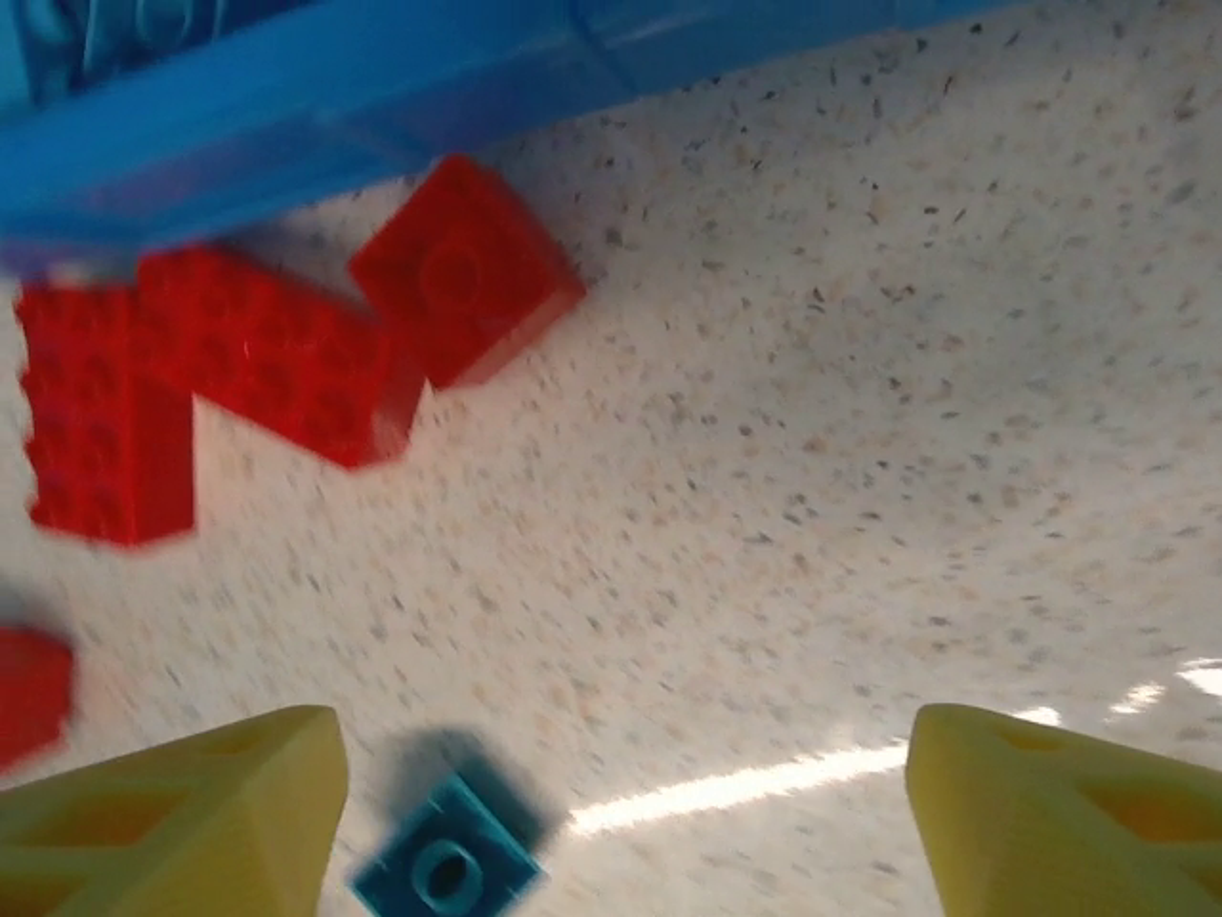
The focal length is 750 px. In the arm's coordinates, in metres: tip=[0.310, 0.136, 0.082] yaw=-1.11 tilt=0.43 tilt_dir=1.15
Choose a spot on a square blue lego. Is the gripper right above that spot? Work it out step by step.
Square blue lego: at (451, 864)
Going straight down, the gripper lands at: (714, 588)
Offset right in the picture ≈ -0.058 m
Offset up in the picture ≈ -0.066 m
Picture right, in the arm's axes = (cos(yaw), sin(yaw)) = (cos(-1.11), sin(-1.11)) = (0.445, -0.896)
Picture up, in the arm's axes = (-sin(yaw), cos(yaw)) = (0.896, 0.445)
Move = offset right * picture right + offset up * picture up = -0.058 * (0.445, -0.896) + (-0.066) * (0.896, 0.445) = (-0.085, 0.023) m
New position = tip + move = (0.310, 0.136) + (-0.085, 0.023) = (0.225, 0.159) m
Length of the move = sqrt((-0.085)^2 + 0.023^2) = 0.088 m
Lined up (within 0.02 m)? 0.088 >= 0.02, so no
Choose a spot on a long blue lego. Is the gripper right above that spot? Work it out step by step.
Long blue lego: at (333, 96)
Going straight down, the gripper lands at: (714, 588)
Offset right in the picture ≈ -0.046 m
Offset up in the picture ≈ 0.085 m
Picture right, in the arm's axes = (cos(yaw), sin(yaw)) = (cos(-1.11), sin(-1.11)) = (0.445, -0.896)
Picture up, in the arm's axes = (-sin(yaw), cos(yaw)) = (0.896, 0.445)
Move = offset right * picture right + offset up * picture up = -0.046 * (0.445, -0.896) + 0.085 * (0.896, 0.445) = (0.056, 0.079) m
New position = tip + move = (0.310, 0.136) + (0.056, 0.079) = (0.366, 0.215) m
Length of the move = sqrt(0.056^2 + 0.079^2) = 0.097 m
Lined up (within 0.02 m)? 0.097 >= 0.02, so no
